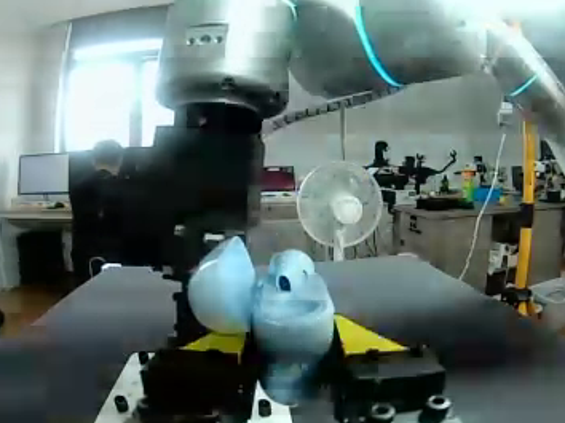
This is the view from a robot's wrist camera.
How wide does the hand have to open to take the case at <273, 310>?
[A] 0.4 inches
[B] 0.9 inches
B

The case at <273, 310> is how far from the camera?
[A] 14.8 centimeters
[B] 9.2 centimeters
B

